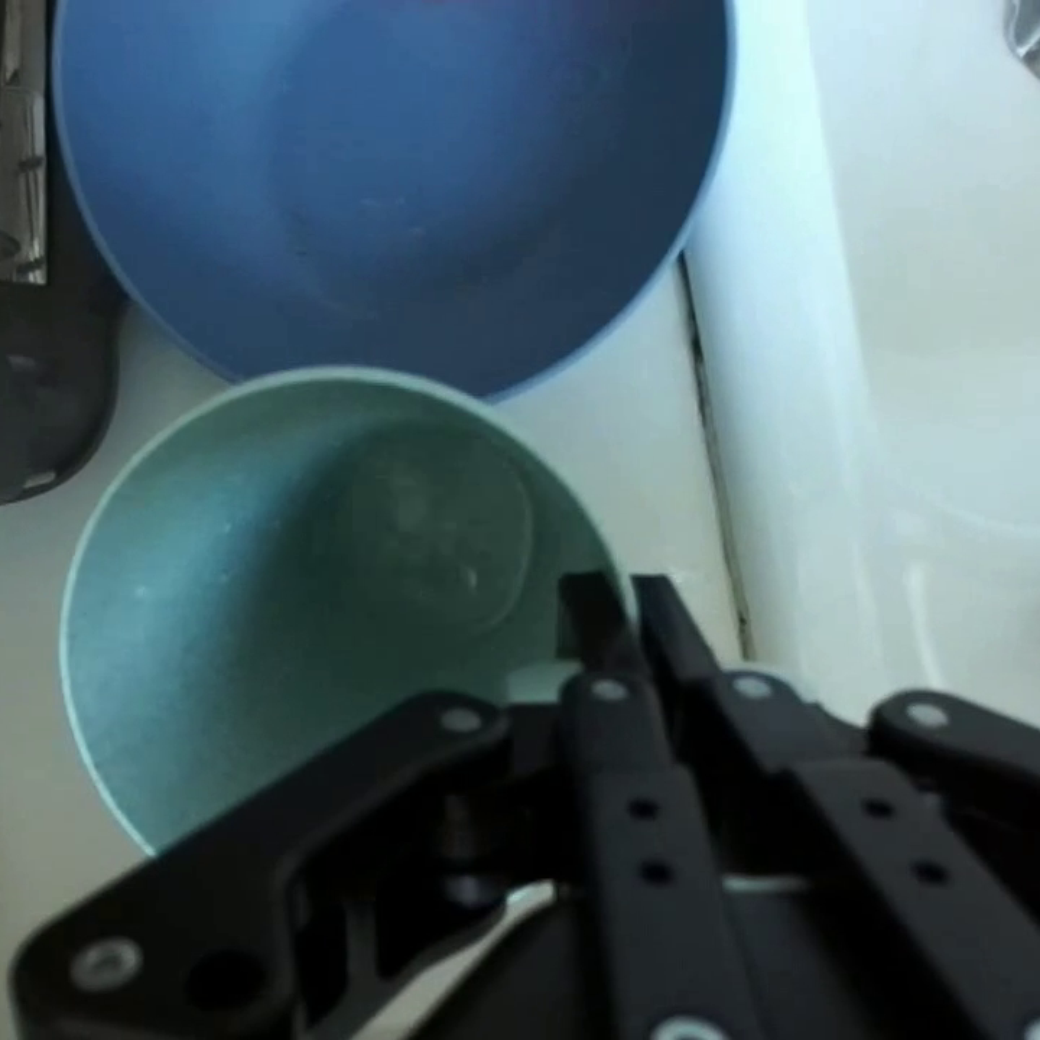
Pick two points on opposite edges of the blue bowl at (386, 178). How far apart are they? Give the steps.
Actual size ≈ 15.3 cm
Edges: (78, 197), (698, 197)
Size in pixels = 698 − 78 = 620 px
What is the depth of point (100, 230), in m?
0.263
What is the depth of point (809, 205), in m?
0.301
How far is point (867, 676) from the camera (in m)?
0.313
